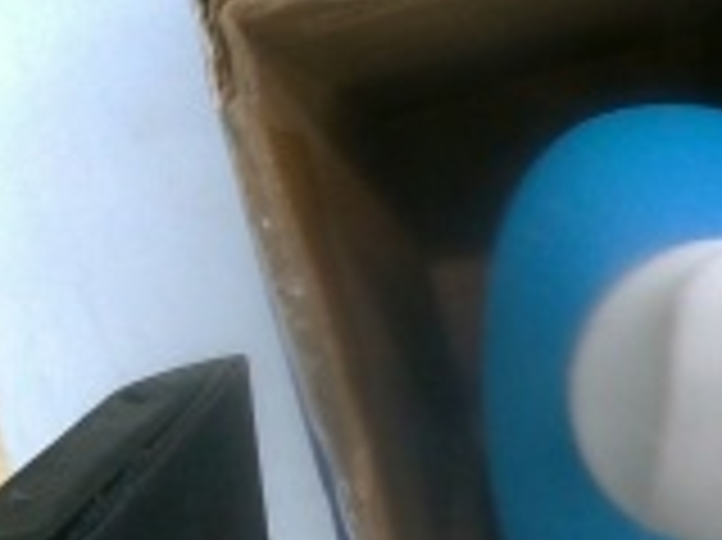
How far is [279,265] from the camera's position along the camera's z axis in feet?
0.442

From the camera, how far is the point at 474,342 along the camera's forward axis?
0.950 feet

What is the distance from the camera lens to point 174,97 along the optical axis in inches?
12.29

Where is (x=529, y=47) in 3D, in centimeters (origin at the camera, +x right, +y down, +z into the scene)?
(3.7, -4.9, 21.8)

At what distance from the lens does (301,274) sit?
13.5cm

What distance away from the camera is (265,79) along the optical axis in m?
0.140

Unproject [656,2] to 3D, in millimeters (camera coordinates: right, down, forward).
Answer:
(60, -55, 198)

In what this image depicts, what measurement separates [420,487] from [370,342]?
2.9cm

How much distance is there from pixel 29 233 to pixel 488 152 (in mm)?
140

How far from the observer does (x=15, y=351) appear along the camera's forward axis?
326mm

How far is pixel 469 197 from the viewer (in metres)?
0.290

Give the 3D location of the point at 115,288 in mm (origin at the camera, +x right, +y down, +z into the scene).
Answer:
(-71, 6, 319)

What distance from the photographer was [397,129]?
292 millimetres

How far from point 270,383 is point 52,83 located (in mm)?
108

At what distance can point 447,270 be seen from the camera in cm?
29.1
